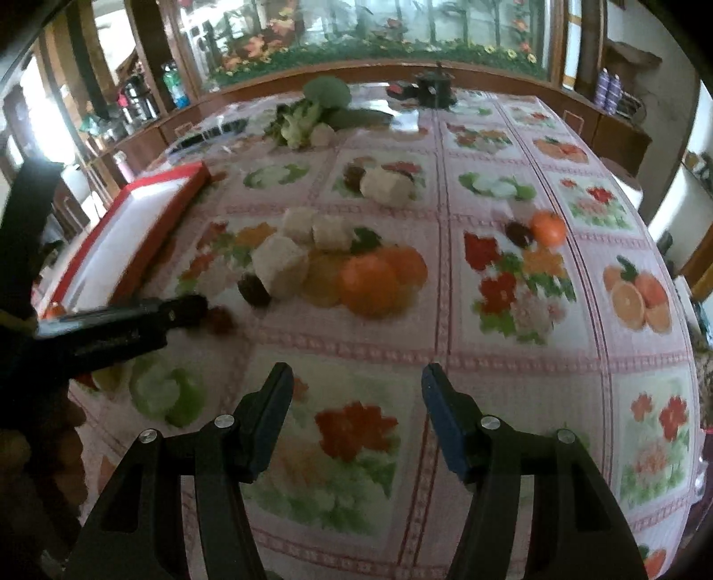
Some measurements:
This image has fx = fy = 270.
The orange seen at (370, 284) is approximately 3.5 cm in width.
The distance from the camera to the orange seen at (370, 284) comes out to 15.3 cm.
